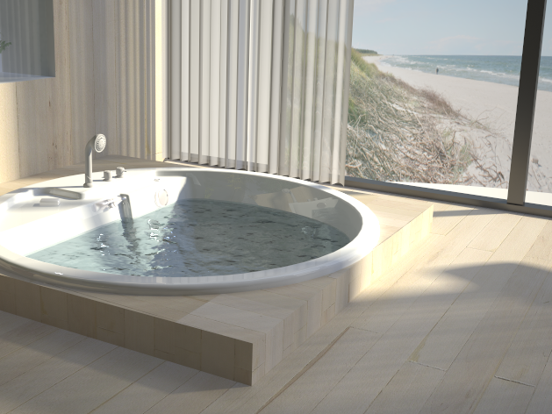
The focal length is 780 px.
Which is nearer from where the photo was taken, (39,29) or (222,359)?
(222,359)

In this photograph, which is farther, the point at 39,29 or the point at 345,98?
the point at 345,98

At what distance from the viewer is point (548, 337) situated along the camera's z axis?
248 cm

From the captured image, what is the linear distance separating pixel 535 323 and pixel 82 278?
146 centimetres

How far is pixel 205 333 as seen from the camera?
214 cm

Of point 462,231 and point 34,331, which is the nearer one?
point 34,331

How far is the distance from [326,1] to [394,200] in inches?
45.7

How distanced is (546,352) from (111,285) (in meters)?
1.32

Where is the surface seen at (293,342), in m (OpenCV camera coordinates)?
(0.05, 0.40, 2.32)

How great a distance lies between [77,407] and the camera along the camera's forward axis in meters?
1.97

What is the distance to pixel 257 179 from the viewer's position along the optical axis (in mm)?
3765

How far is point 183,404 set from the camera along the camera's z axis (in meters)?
2.01

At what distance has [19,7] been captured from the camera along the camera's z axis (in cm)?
357

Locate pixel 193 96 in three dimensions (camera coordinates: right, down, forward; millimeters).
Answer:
(-478, -638, 4464)

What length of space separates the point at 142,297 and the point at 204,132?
7.40 ft

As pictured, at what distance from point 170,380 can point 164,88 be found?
271cm

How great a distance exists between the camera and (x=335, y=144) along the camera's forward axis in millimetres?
4108

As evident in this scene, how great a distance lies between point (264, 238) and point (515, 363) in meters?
1.27

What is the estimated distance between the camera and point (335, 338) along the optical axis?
95.2 inches

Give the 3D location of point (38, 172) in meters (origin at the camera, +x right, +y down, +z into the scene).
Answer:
(-1.17, -0.17, 3.79)

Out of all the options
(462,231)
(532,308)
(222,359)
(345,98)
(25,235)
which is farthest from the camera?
(345,98)

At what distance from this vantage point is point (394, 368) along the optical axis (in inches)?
88.1

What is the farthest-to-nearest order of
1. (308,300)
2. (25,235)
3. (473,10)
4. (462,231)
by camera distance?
(473,10), (462,231), (25,235), (308,300)
